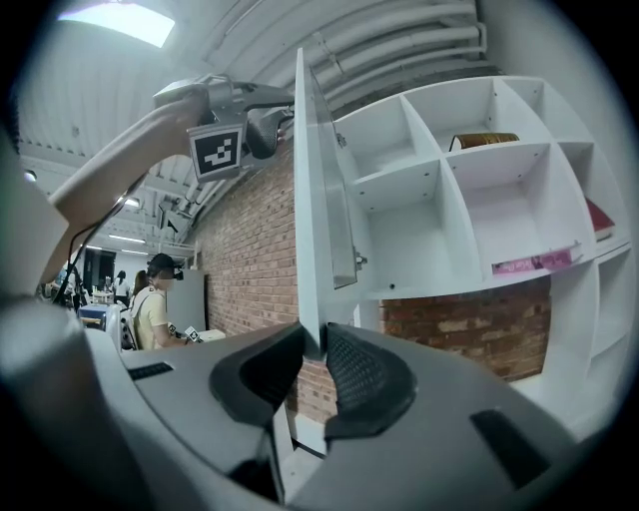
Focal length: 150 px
<question>Say how far the surface at 203,155 is from the surface at 266,206. Use mm. Digits only.</question>
<answer>1145</answer>
<question>Please tell me the depth of the surface at 222,137 as seen from the camera. Use mm. Digits only.</question>
<answer>110</answer>
<question>Between the surface at 222,137 and the surface at 292,139, how far is it? Use mm. Digits only.</question>
<answer>1351</answer>
<question>Find the distance between the surface at 244,188 and the surface at 183,226. Use mm. Digits only.</question>
<answer>2191</answer>
<question>How far off is the surface at 266,206 from whoever took this picture? Use mm. Digits only.</question>
<answer>1180</answer>
